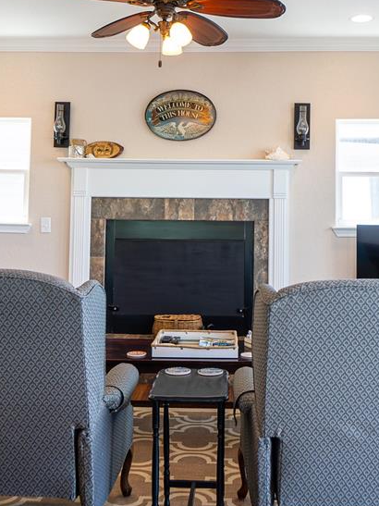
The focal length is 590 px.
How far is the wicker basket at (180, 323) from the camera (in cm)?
473.8
